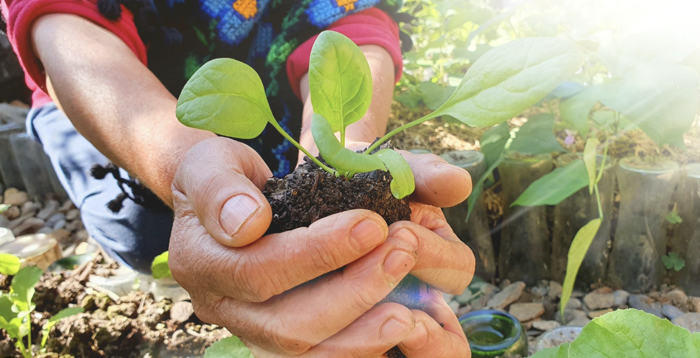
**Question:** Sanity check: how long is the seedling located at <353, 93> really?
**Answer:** 0.227 meters.

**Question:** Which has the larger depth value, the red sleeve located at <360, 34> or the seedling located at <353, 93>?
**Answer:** The red sleeve.

